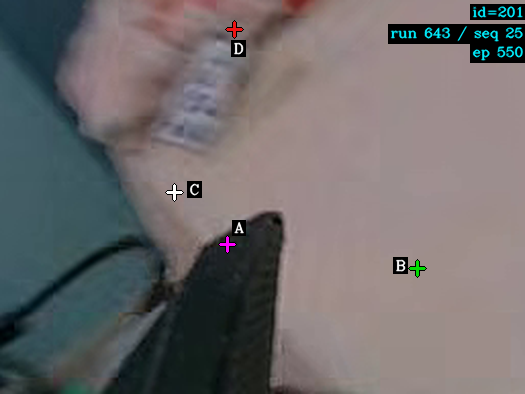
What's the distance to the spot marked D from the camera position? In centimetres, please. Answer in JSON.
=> {"answer_cm": 103.2}
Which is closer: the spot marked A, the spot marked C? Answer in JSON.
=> {"answer": "spot marked A"}
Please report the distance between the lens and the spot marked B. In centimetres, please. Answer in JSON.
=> {"answer_cm": 49.8}
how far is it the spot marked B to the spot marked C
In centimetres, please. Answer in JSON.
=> {"answer_cm": 42.2}
